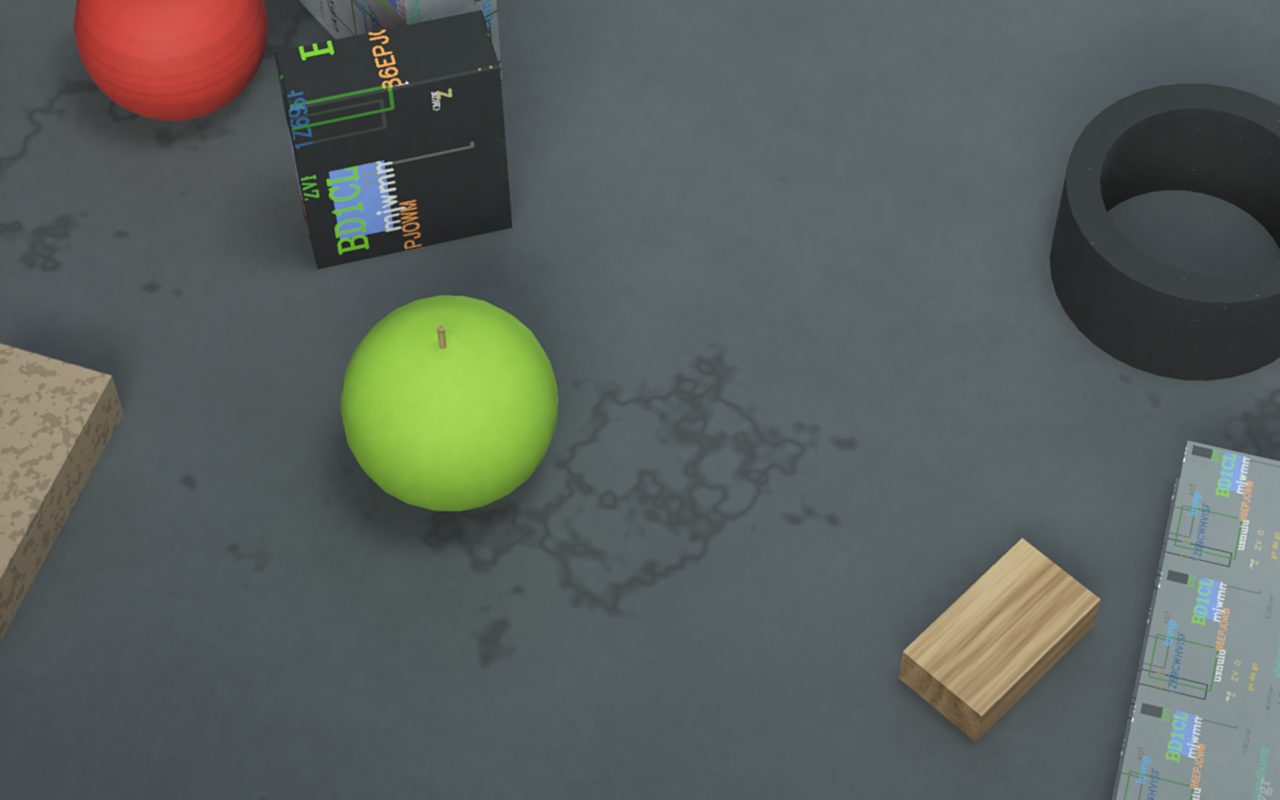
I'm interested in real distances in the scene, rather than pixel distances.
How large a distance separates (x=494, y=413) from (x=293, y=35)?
246 mm

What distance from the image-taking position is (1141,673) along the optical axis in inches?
33.81

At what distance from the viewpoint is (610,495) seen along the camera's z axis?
3.045 ft

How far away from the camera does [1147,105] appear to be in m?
0.96

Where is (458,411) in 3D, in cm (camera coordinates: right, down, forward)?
(-6.0, 0.4, 87.3)

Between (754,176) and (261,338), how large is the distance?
7.79 inches

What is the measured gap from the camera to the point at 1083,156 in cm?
95.0

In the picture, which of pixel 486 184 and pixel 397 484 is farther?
pixel 486 184

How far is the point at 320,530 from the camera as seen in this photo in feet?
3.02

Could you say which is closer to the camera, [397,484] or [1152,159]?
[397,484]

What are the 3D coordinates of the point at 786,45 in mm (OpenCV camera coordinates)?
(58, -141, 1045)

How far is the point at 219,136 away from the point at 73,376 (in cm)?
13.8

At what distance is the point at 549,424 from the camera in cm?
89.7

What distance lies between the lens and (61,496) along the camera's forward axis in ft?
3.00

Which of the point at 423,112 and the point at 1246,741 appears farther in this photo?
the point at 423,112

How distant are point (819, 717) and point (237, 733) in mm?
194

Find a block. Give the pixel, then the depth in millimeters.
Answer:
[998,639], 873 millimeters

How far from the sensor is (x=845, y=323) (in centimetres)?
96.9
